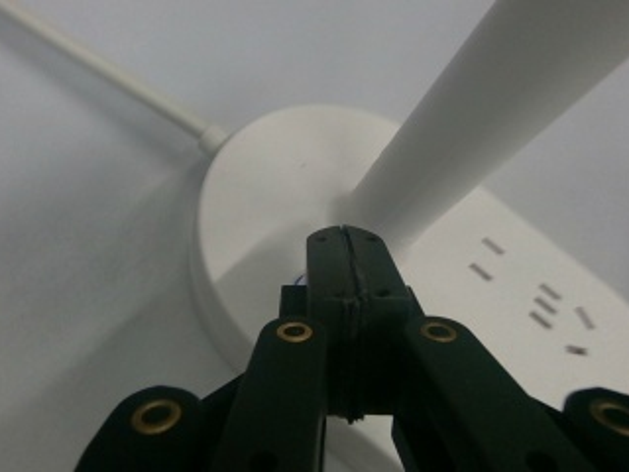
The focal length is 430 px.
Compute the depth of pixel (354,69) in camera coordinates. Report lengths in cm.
~21.3 centimetres
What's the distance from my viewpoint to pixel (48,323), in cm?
~11.8 centimetres
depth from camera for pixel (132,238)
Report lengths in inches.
~5.4 inches
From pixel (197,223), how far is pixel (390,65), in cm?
~15.4 centimetres
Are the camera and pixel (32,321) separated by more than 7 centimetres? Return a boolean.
True
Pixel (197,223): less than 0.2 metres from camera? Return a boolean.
True
